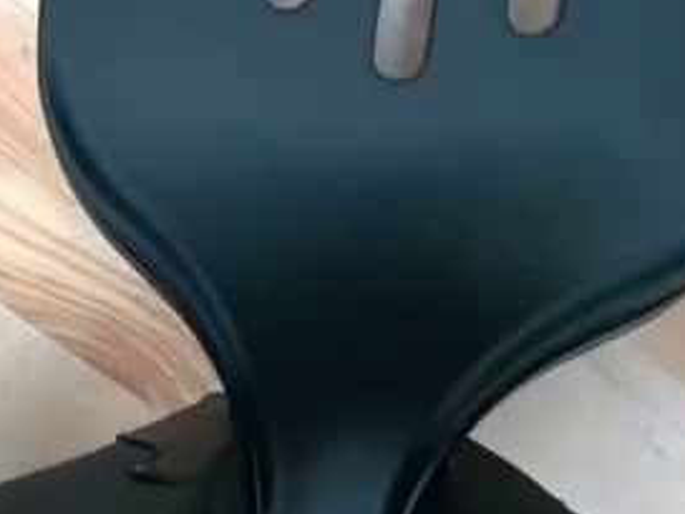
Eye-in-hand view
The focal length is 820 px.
Pixel [144, 273] appears at a camera distance of 0.077 m.
In camera coordinates, pixel [520, 328] has a depth of 0.076 m.
The straight-line distance between pixel [520, 328] and pixel [603, 99] is 0.021 m.
